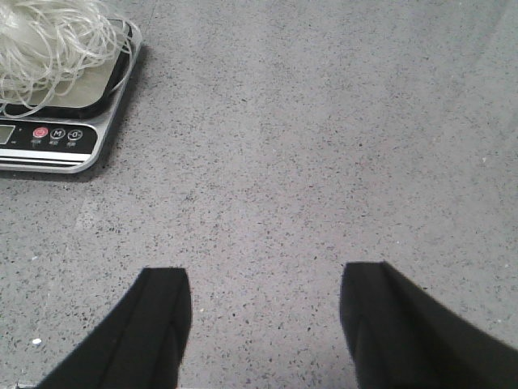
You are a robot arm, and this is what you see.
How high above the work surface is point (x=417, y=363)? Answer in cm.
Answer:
19.3
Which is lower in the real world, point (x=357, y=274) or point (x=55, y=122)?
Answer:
point (x=55, y=122)
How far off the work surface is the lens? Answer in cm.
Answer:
27.0
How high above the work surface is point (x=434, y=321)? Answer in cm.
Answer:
19.4
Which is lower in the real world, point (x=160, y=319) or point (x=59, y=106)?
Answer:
point (x=59, y=106)
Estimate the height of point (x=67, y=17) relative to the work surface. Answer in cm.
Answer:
7.4
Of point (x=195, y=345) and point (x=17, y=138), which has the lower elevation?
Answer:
point (x=195, y=345)
